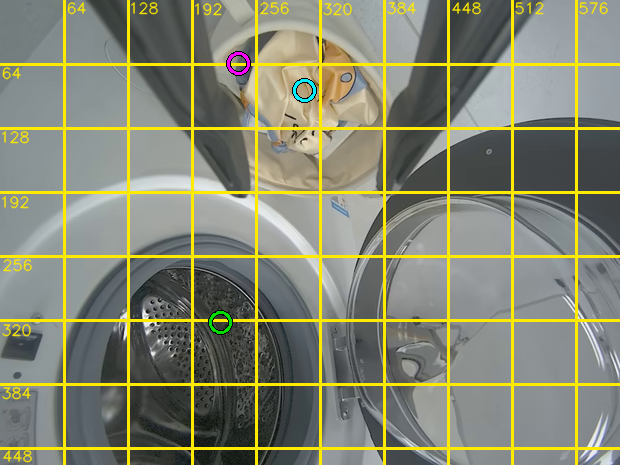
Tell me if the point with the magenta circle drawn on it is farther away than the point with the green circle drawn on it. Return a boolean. False
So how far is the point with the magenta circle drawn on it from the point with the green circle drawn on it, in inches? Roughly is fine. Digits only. 21
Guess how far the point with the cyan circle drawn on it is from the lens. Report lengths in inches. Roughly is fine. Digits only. 15
